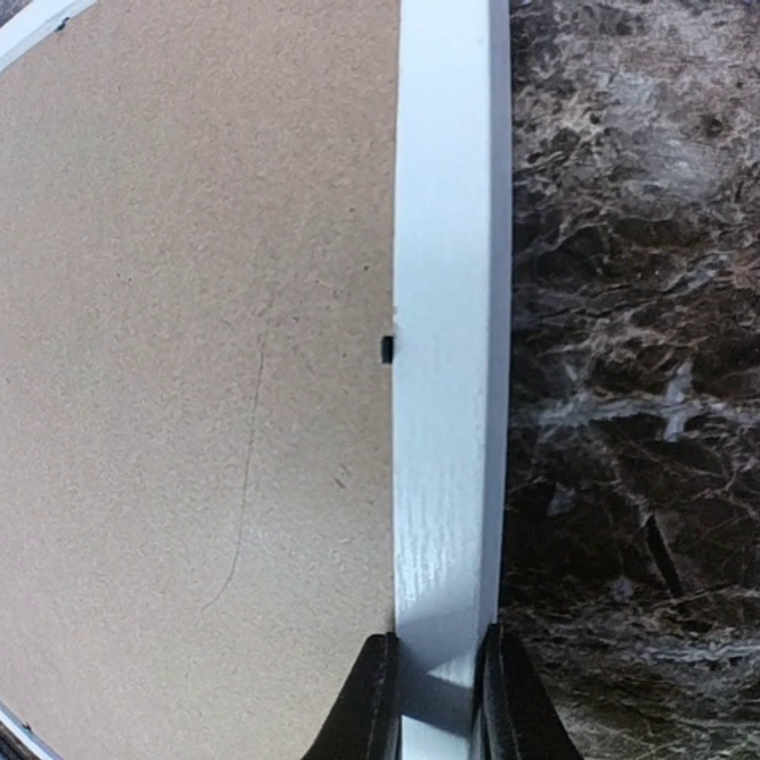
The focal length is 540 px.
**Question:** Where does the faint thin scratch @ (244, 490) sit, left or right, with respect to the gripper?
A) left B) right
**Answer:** A)

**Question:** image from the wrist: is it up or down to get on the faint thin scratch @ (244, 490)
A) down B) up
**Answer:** B)

